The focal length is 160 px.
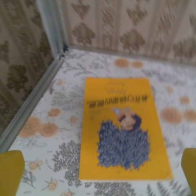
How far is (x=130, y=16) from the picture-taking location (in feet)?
1.253

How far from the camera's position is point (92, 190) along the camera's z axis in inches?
9.54

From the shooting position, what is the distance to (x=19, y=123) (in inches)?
12.85

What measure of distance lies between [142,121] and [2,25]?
322mm

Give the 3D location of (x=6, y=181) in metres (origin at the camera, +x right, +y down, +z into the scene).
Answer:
(-0.046, 0.042, 0.079)

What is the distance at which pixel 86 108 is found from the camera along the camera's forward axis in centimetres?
31.5

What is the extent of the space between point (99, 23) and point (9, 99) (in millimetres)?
293

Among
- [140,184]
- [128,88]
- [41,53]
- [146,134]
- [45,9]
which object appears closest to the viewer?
[140,184]

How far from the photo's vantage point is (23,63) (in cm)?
38.0

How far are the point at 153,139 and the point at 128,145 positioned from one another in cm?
4.5

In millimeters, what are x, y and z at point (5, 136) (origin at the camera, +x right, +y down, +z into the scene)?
(-192, 79, 328)

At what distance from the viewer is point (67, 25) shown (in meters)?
0.451

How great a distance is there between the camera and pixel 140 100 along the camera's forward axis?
32.6 centimetres

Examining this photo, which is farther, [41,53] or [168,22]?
[41,53]

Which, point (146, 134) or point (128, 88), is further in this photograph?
point (128, 88)

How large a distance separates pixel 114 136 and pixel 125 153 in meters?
0.035

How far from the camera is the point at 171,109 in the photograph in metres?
0.324

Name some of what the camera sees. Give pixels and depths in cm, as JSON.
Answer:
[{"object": "thin yellow paperback book", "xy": [124, 126], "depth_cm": 29.1}]
